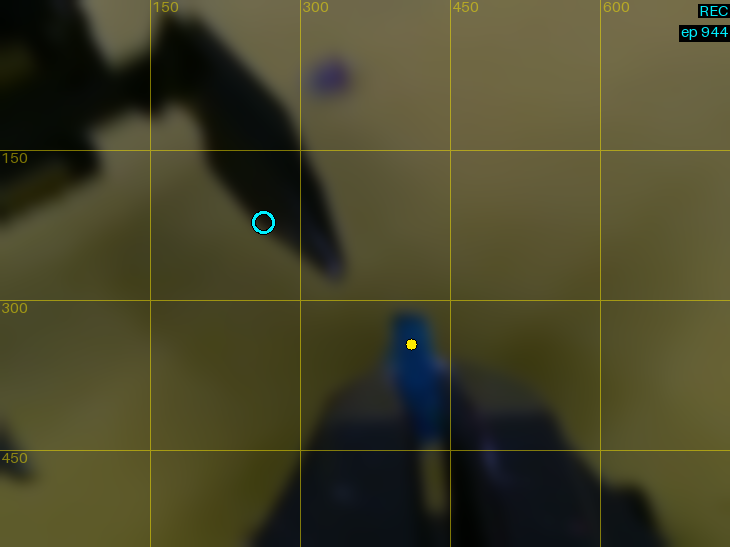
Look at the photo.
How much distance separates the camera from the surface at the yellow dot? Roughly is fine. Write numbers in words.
eleven centimetres
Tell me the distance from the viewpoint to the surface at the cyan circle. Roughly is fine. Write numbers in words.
nineteen centimetres
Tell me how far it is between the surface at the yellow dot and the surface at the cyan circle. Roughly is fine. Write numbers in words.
nine centimetres
